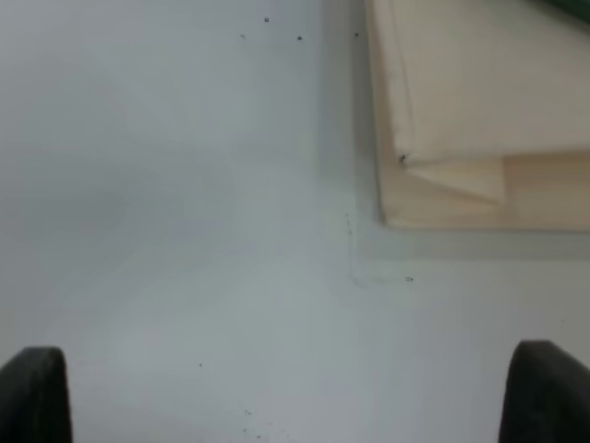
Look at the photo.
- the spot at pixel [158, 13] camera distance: 48.9 centimeters
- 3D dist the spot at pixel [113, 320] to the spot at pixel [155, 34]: 18.0 centimeters
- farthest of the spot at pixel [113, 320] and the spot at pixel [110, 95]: the spot at pixel [110, 95]
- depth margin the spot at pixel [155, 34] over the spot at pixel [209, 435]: 11.5 centimeters
